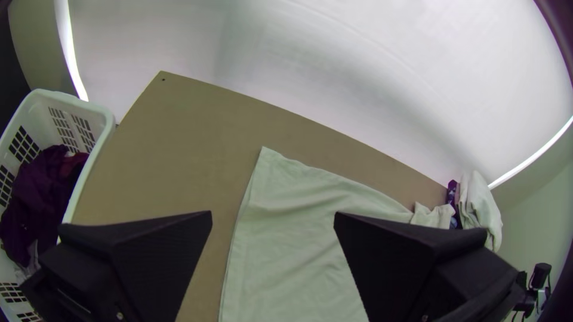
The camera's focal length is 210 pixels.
From the surface at <219, 241>, how far is the surface at <415, 161> (inches)? Leave out the unit. Answer: 24.7
Depth reading at the surface at <253, 10> (inches)? Leave out the unit. Answer: 11.5
From the camera, how far is the surface at <181, 284> (inches)? Leave out the unit. Answer: 2.7
